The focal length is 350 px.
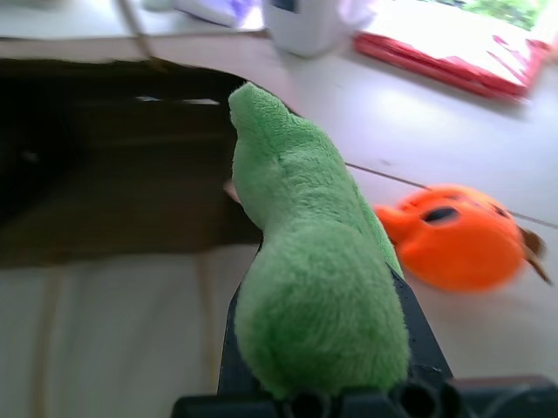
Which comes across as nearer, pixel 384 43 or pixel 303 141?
pixel 303 141

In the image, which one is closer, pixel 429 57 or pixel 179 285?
pixel 179 285

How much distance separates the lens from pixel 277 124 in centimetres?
10.7

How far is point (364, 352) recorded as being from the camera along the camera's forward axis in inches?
2.47

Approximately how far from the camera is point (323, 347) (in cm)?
6.3

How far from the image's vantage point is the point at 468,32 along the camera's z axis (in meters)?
0.456

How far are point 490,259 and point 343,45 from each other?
1.163 ft

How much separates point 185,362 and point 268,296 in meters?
0.138

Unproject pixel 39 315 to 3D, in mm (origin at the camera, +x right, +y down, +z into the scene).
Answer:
(-131, 59, 190)

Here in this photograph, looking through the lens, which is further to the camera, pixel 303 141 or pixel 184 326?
pixel 184 326

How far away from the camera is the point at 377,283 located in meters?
0.070

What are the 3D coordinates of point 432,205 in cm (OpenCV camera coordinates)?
(9.9, -0.3, 21.5)

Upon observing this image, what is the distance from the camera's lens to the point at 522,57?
0.429 meters

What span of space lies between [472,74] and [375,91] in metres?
0.113

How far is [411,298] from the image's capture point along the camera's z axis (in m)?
0.077

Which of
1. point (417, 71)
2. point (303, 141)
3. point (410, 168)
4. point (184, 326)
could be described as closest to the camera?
point (303, 141)

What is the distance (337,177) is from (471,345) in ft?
0.561

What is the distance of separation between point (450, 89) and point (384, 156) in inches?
6.71

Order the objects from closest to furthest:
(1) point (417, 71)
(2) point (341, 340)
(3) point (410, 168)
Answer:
(2) point (341, 340) → (3) point (410, 168) → (1) point (417, 71)

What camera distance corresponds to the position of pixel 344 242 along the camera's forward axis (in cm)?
7.6

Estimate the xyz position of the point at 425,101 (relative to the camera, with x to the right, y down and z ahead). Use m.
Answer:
(0.168, -0.121, 0.381)

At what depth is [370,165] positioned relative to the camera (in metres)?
0.300
